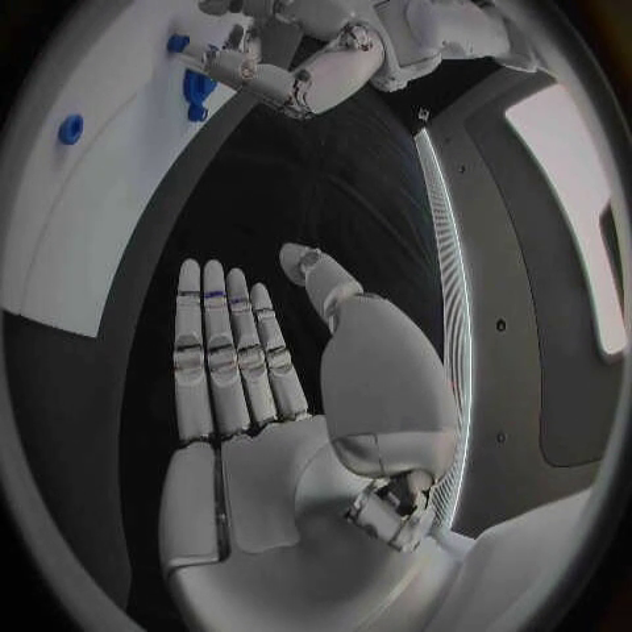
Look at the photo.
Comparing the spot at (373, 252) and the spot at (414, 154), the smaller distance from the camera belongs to the spot at (373, 252).
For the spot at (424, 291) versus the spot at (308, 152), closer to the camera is the spot at (308, 152).
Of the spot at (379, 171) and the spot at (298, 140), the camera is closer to the spot at (298, 140).
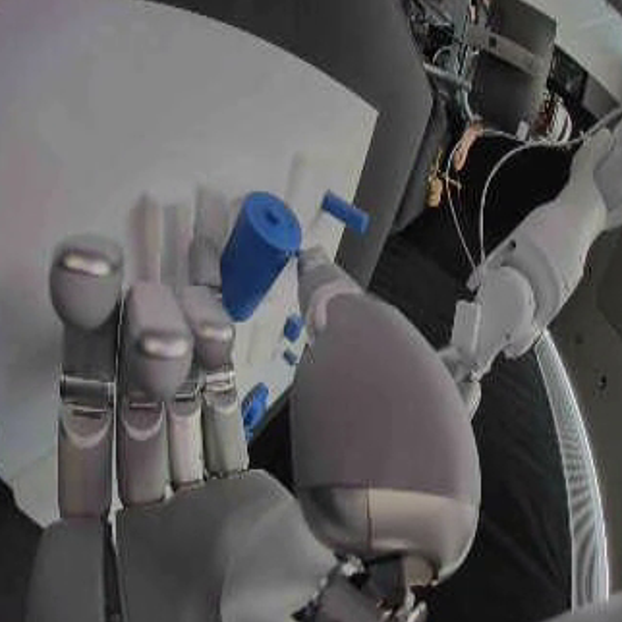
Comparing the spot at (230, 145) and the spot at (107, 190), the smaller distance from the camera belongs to the spot at (107, 190).
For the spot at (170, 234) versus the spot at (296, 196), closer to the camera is the spot at (170, 234).
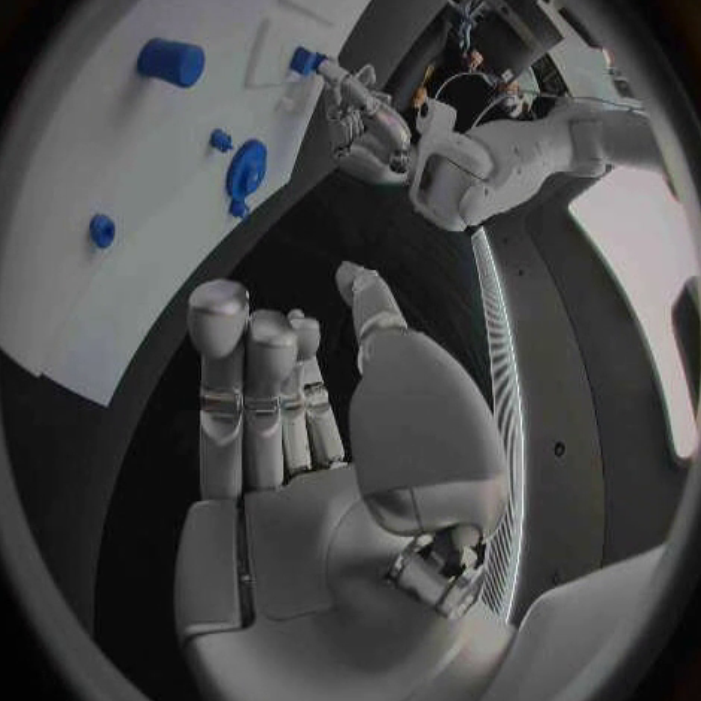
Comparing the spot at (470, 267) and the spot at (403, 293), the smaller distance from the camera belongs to the spot at (403, 293).
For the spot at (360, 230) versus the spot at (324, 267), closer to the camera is the spot at (324, 267).
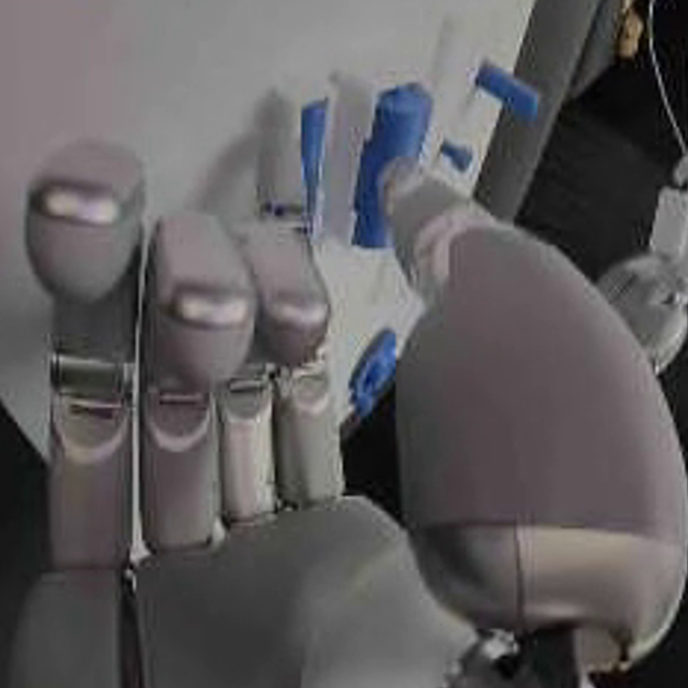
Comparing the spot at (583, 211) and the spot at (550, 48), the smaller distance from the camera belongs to the spot at (550, 48).
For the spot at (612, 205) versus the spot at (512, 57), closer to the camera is the spot at (512, 57).
